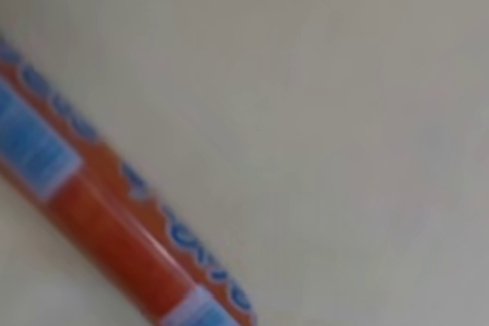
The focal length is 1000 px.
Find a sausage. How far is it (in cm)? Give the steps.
Position in the image: (4, 105)
Endpoints: (16, 186), (84, 118)
Size in the image = sqrt((84 - 16)^2 + (186 - 118)^2) = 96 px
True size ≈ 3.0 cm
Distance = focal length * true size / size in the image = 1000 * 3.0 / 96 = 31.2 cm
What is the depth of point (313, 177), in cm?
32.4
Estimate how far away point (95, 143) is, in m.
0.305
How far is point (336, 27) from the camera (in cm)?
32.0
